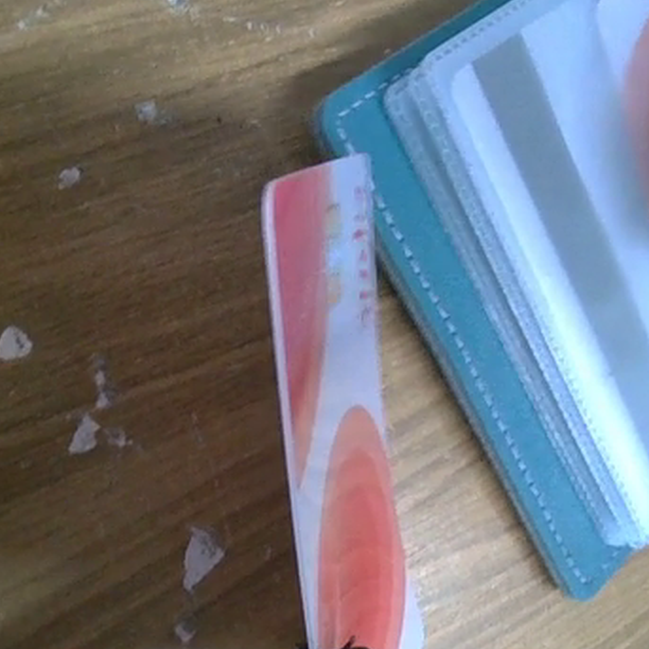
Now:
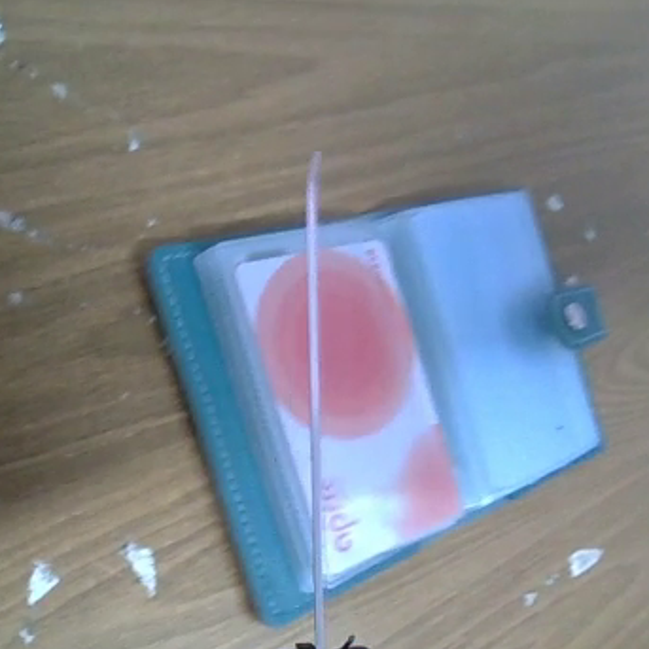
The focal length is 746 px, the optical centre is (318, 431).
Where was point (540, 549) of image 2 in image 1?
out of view
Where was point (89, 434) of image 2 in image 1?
[264, 333]
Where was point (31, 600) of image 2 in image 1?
[187, 584]
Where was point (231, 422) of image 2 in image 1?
[474, 313]
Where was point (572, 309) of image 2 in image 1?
out of view
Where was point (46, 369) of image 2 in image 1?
[198, 231]
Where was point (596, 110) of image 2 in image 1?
out of view
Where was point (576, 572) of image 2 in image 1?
out of view
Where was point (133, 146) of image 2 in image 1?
out of view
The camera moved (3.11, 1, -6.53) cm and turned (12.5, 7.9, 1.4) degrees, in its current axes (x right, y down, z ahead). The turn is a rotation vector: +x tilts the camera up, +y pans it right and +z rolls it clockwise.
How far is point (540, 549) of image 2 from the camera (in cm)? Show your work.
Same point in image 1: out of view, so can't triangulate
Depth ≈ 26.4 cm
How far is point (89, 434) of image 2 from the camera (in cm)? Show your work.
Same point in image 1: (264, 333)
Lens distortion: small
Without the rotation = (264, 333) rotated by (-12.5, -7.9, -1.4) degrees = (159, 499)
Parallax in x = 159 - 89 = 70 px
Pixels from centre = 159 - 318 = -159 px
Depth = (focal length · move right - pixels from centre · move ahead) / parallax = (746 · 3.11 - (-159) · (-6.53)) / 70 = (2320.06 - 1038.27) / 70 = 1281.79 / 70 = 18.3 cm
